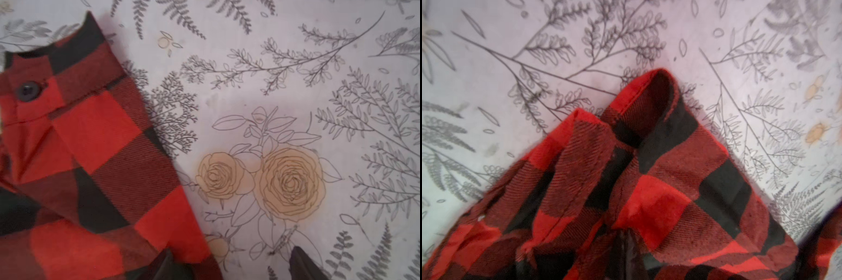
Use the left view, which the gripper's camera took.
Would you say the buttoned cuff near [44, 89] is left or right of the gripper?
Left
What's the forward offset of the buttoned cuff near [44, 89] from the fingertips along the tool axis?
5.8 centimeters
